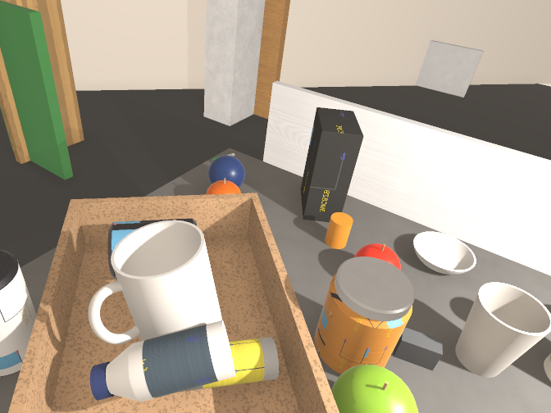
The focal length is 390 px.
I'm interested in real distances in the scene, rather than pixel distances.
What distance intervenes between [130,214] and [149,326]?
223 millimetres

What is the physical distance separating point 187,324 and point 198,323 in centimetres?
1.2

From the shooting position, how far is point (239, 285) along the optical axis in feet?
1.719

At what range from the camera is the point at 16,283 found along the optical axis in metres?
0.345

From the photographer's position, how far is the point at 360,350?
1.331 feet

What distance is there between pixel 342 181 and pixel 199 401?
1.245 ft

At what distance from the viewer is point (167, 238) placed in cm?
40.6

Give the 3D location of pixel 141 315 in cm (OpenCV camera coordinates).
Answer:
(-12.4, 10.1, 35.2)

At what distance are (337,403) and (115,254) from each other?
24.5 cm

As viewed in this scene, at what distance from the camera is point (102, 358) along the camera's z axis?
410 mm

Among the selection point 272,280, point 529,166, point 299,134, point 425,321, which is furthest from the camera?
point 299,134

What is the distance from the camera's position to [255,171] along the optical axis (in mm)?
780

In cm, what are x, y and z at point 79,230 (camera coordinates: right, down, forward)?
(-26.4, 3.3, 50.8)

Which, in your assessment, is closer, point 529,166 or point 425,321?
point 425,321

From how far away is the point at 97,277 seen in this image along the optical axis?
1.639 ft

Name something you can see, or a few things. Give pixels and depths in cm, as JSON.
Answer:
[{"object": "jar", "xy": [363, 314], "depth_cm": 38.3}, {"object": "cylinder", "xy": [339, 230], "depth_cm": 59.8}, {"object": "cup", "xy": [496, 338], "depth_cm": 42.6}]

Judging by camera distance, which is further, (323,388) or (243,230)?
(243,230)

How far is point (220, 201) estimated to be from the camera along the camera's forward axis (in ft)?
1.843
